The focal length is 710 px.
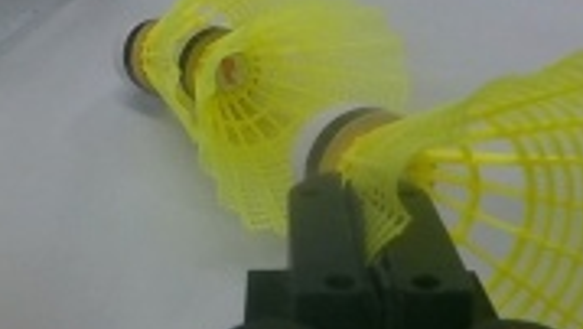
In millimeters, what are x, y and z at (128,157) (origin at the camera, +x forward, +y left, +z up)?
(241, 55, 2)

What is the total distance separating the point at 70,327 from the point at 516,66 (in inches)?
6.33

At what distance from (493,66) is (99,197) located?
0.449 ft

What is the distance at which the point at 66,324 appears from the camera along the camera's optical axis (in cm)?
19.4

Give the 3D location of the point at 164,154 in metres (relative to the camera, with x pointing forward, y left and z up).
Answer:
(0.239, 0.043, 0.003)

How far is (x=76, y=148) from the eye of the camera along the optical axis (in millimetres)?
251

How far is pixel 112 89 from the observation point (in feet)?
0.90

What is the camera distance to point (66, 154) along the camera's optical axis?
0.821 feet

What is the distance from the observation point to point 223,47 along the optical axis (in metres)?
0.20

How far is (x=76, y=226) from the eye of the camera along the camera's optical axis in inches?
8.76

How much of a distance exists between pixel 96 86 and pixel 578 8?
0.593 feet

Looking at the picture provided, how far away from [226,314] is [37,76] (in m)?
0.16

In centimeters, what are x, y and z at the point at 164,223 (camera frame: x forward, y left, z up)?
(21.5, 3.9, -1.8)

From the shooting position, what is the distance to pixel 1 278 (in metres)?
0.21

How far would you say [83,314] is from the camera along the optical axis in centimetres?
19.6

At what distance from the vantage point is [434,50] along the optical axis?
249 mm
